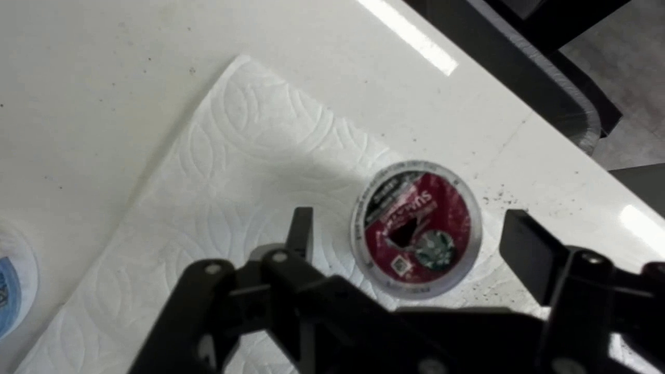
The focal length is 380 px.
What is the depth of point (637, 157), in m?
1.10
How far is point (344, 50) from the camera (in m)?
0.19
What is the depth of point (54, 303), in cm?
17.6
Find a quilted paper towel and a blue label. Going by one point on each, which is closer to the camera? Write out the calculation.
Quilted paper towel: pixel (268, 156), depth: about 18.5 cm
Blue label: pixel (10, 286), depth: about 15.5 cm
Compare the depths: 15.5 < 18.5
Answer: blue label
